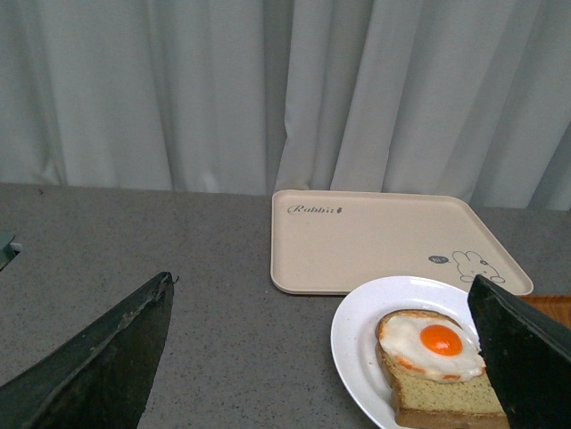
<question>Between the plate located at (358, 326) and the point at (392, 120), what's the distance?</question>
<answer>36.6 cm</answer>
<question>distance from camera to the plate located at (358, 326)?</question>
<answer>41.2 cm</answer>
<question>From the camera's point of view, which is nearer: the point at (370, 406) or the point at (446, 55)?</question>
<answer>the point at (370, 406)</answer>
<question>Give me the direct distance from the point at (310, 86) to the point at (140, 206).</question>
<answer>36.1 cm</answer>
